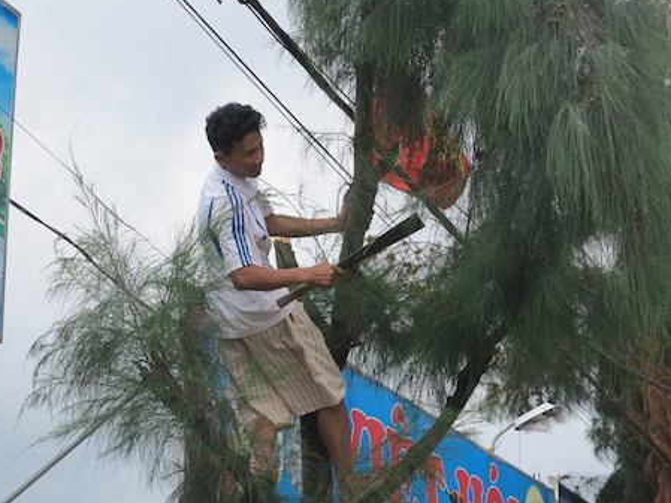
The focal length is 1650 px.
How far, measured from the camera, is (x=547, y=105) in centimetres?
415

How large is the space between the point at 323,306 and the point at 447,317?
463mm

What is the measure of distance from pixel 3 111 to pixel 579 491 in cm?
886

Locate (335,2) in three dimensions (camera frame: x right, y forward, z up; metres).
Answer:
(0.00, 4.85, 0.73)

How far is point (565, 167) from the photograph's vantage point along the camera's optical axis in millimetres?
3988

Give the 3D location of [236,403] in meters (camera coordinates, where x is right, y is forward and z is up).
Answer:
(-0.25, 4.14, -0.38)

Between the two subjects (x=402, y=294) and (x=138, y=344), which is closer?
(x=138, y=344)

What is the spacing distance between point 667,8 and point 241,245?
168 centimetres

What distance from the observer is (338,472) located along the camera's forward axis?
4.44m

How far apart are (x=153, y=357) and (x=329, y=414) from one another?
0.67m

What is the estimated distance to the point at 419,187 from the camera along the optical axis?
454 cm

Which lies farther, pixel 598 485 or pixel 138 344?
pixel 598 485

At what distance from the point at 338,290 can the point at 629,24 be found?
3.63ft

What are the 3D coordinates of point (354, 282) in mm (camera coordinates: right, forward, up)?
(55, 4675, -89)

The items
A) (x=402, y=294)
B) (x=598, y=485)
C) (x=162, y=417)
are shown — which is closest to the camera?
(x=162, y=417)

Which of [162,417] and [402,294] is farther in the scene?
[402,294]

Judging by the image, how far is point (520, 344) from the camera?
443 centimetres

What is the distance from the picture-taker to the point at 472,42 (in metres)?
4.42

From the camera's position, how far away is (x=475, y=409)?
4614mm

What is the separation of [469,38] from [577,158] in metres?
0.61

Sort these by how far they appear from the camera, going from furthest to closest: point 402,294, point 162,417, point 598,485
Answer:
point 598,485, point 402,294, point 162,417

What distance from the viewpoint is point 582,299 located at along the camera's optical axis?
4323 millimetres

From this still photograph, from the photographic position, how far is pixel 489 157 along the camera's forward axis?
4352mm
